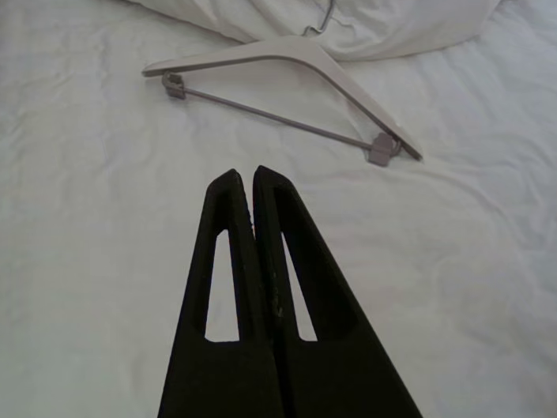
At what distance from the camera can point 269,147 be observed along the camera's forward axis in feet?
2.519

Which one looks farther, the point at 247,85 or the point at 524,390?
the point at 247,85

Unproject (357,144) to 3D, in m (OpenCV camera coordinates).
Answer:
(0.113, -0.097, 0.788)

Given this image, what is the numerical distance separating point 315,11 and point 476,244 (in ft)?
1.388

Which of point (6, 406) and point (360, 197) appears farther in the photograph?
point (360, 197)

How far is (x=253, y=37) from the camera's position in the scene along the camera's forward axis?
843mm

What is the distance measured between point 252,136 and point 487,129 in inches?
13.90

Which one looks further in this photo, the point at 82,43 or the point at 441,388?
the point at 82,43

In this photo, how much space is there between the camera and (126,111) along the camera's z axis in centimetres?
77.5

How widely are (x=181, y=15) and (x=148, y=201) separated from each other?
35.8 centimetres

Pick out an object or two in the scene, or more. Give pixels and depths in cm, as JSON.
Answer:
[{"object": "sheet", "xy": [487, 218], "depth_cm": 73.2}]

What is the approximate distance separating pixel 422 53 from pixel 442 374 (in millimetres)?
543

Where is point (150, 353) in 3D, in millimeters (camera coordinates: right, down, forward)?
(-148, 166, 574)

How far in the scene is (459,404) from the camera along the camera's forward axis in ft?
1.925

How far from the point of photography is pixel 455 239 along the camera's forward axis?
71.1 cm

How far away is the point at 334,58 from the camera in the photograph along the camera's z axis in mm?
850

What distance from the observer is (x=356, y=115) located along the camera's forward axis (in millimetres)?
819

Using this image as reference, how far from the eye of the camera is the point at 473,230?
0.719 m
